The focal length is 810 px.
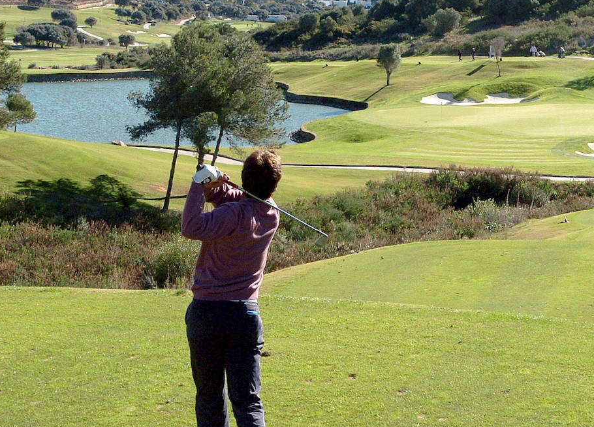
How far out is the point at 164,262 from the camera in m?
21.0

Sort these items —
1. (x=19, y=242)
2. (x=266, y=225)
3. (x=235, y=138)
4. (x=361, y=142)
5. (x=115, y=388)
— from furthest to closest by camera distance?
(x=361, y=142) > (x=235, y=138) > (x=19, y=242) > (x=115, y=388) > (x=266, y=225)

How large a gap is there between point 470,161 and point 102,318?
114ft

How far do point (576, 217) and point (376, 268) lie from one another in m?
11.6

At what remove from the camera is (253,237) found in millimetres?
5666

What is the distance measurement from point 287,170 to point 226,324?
3753 centimetres

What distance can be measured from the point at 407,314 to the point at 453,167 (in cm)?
2800

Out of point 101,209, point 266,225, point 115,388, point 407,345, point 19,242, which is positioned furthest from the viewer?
point 101,209

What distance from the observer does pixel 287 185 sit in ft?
124

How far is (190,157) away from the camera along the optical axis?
47.8 metres

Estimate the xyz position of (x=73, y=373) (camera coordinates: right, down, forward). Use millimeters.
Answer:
(-2405, 1722, 8585)

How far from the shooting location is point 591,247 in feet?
62.1

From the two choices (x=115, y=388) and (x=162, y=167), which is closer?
(x=115, y=388)

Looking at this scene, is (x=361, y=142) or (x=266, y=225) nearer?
(x=266, y=225)

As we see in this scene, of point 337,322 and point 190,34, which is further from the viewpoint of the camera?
point 190,34

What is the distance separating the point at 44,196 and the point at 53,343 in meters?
23.5

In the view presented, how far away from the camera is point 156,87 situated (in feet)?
119

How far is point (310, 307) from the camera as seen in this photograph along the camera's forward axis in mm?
12525

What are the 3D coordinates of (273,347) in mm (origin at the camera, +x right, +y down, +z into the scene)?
(-284, 1598, 9618)

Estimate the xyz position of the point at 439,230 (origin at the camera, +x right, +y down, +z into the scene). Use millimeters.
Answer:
(4940, 586, 28435)

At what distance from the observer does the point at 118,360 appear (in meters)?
9.07

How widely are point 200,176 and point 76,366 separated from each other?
4241mm

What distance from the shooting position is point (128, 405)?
298 inches
